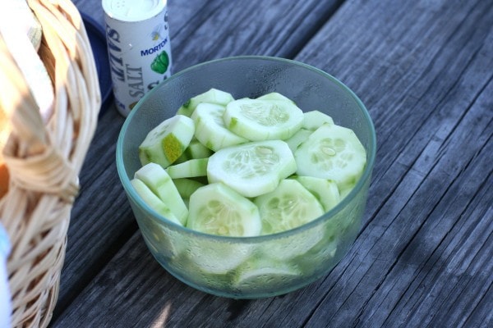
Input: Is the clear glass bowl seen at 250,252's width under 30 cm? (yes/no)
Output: yes
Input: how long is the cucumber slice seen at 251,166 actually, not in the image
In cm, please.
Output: 5.2
